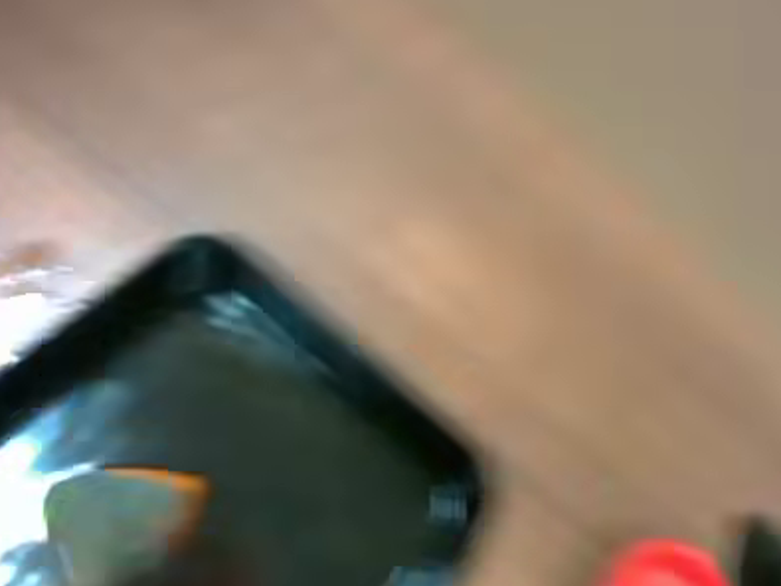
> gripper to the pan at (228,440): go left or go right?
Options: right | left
left
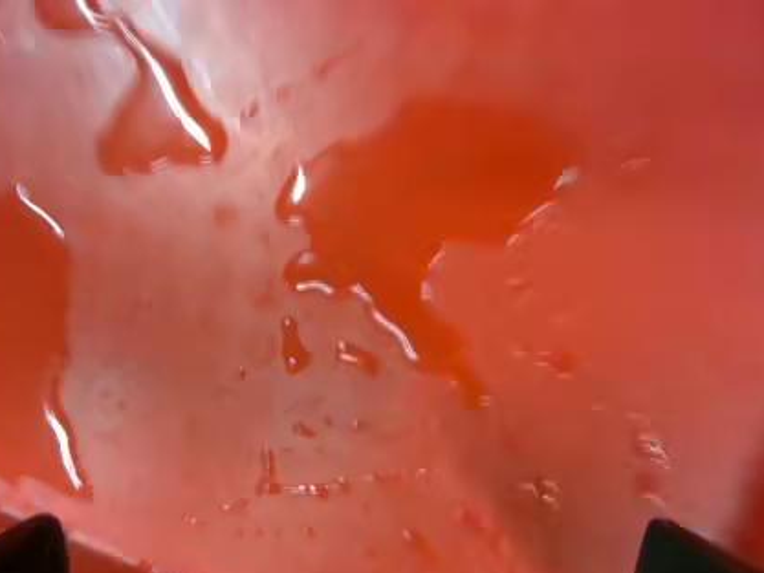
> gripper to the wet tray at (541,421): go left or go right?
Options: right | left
right
